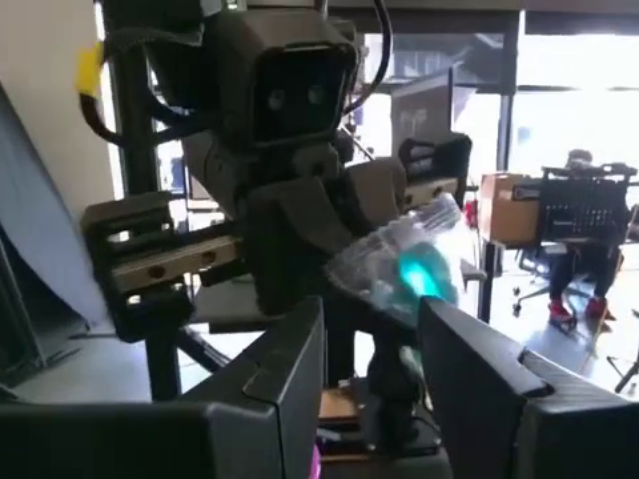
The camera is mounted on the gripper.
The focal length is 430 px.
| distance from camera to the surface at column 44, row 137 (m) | 3.22 |
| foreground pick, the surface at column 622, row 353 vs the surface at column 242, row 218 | surface at column 242, row 218 |
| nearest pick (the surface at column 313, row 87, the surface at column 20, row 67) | surface at column 313, row 87 |
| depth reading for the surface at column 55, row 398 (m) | 2.29 |
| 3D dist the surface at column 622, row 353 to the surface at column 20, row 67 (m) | 4.52 |
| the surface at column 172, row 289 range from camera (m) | 0.18 |
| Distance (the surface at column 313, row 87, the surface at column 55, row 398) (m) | 2.67 |
